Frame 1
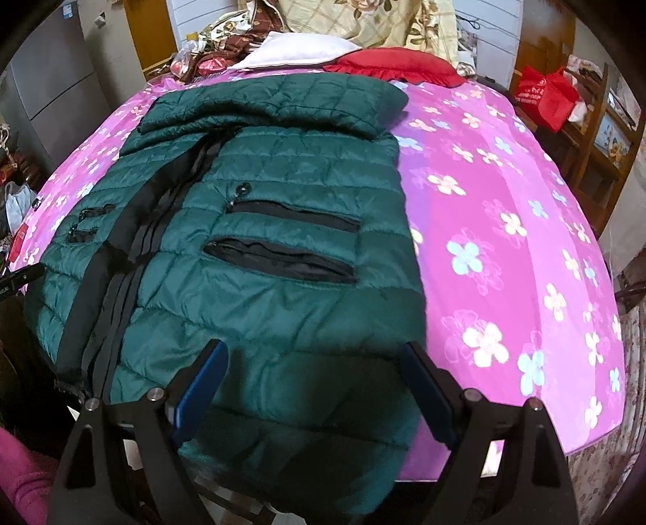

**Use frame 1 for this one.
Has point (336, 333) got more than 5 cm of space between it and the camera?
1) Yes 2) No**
1)

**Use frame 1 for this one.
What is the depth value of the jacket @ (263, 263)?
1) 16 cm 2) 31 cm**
1)

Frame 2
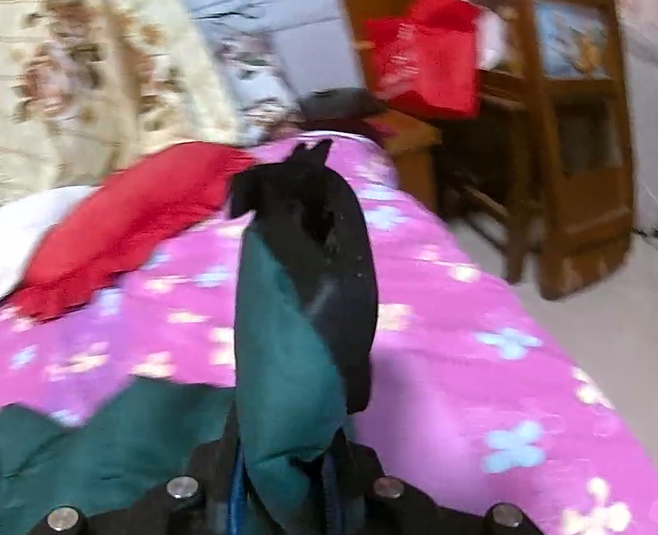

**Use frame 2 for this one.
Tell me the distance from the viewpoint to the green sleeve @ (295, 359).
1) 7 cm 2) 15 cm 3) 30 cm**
1)

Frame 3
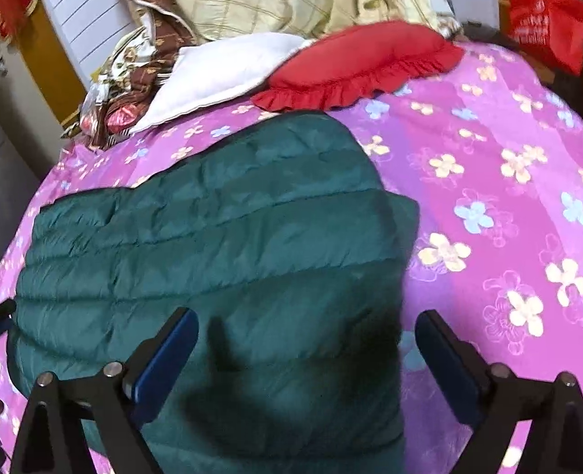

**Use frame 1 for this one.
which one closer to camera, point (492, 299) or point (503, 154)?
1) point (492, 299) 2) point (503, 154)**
1)

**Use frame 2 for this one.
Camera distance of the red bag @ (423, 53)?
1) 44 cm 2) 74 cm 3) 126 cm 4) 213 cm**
2)

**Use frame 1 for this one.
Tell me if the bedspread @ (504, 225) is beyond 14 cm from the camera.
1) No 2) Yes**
2)

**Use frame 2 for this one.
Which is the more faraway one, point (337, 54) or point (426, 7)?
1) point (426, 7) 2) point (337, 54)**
2)

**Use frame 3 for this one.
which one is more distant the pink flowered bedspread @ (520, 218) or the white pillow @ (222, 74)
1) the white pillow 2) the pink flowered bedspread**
1)

